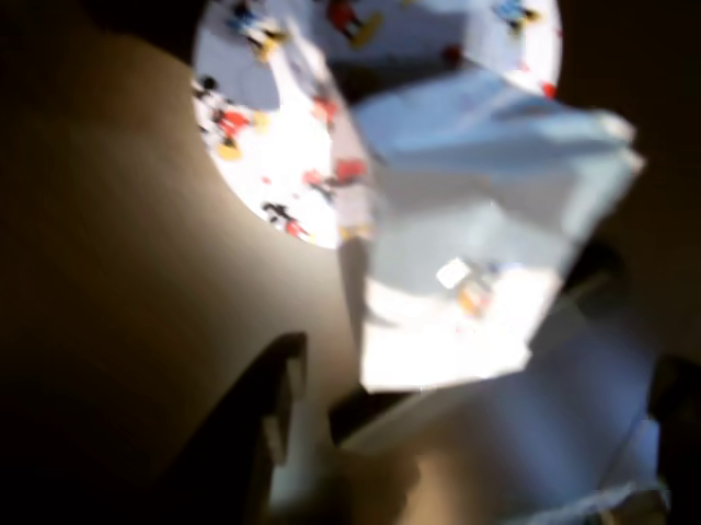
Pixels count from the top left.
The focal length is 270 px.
distance camera to the spot at (188, 114) ... 0.120 metres.
